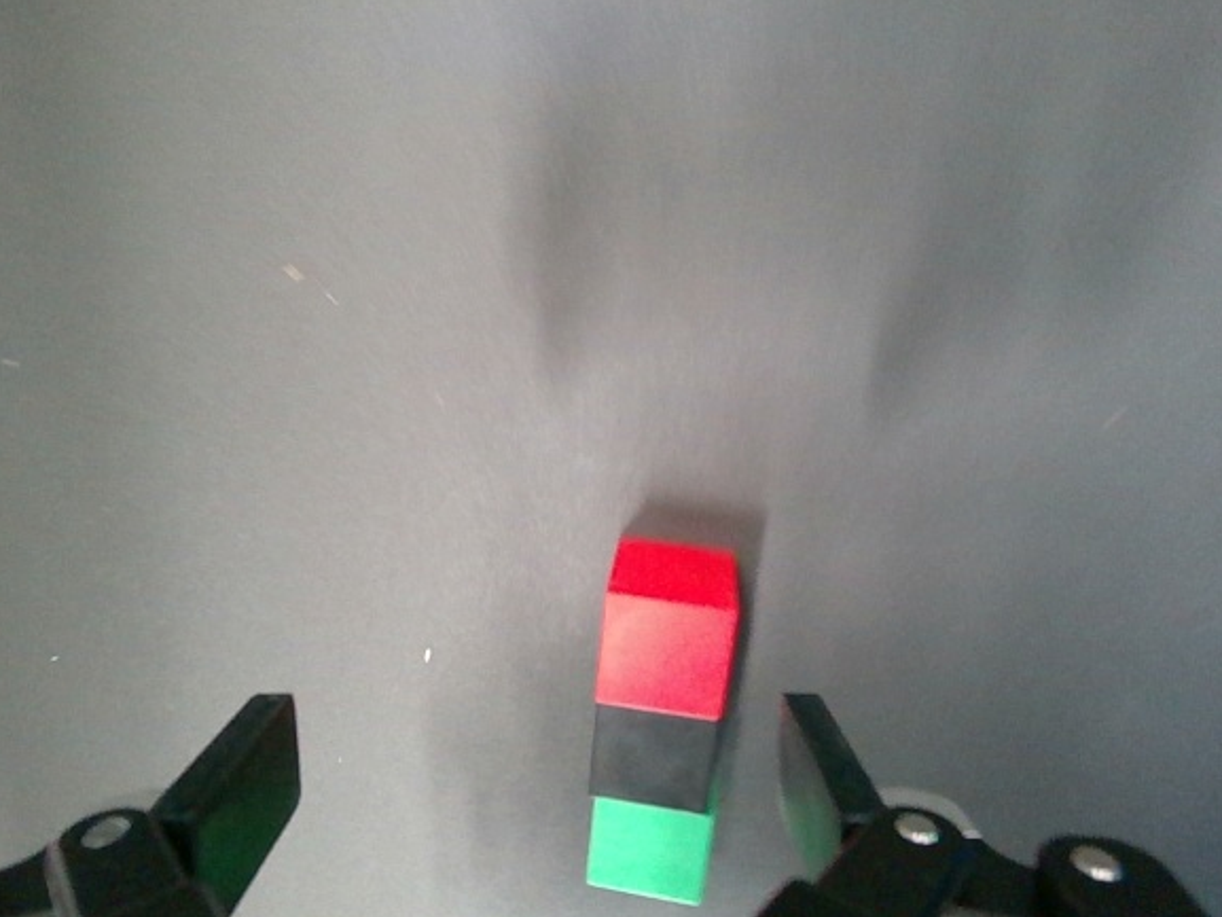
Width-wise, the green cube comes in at 3.4 centimeters.
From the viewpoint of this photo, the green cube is 23.1 centimeters away.
